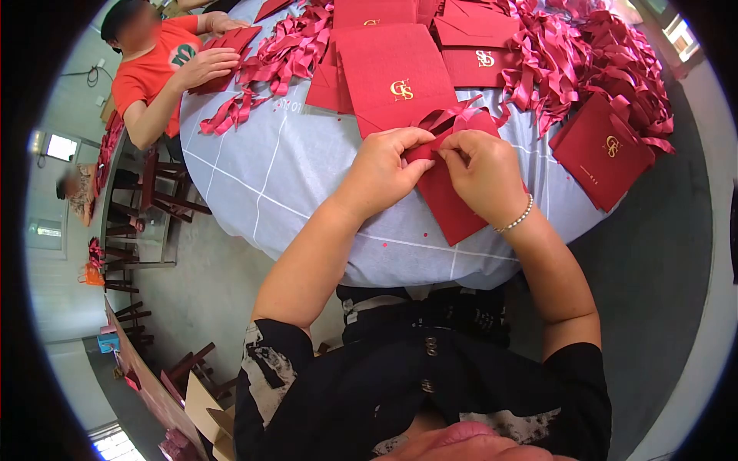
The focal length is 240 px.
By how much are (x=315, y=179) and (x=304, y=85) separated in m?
0.194

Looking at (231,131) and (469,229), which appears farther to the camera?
(231,131)

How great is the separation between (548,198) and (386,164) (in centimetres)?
25.0

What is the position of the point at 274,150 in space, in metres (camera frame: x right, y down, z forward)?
(-0.189, -0.134, 0.342)

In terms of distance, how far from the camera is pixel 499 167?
205mm

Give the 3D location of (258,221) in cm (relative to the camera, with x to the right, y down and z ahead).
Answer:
(-20.8, -1.5, 33.6)

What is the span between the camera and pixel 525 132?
0.990 feet

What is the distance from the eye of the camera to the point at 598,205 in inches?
10.85

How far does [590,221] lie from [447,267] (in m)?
0.260

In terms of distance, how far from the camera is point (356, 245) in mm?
312

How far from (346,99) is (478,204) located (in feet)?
0.786

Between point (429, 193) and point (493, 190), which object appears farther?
point (429, 193)

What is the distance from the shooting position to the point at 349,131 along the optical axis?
33.2 cm

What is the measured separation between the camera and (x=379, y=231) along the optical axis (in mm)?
310

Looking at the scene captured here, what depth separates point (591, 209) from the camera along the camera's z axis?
281 millimetres

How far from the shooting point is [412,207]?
0.311 metres

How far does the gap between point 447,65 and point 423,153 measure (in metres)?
0.173

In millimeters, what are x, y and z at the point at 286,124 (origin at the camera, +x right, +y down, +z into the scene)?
(-173, -178, 342)

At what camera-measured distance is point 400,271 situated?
0.306 metres

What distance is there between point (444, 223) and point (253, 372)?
299 millimetres

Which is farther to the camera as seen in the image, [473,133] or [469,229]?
[469,229]
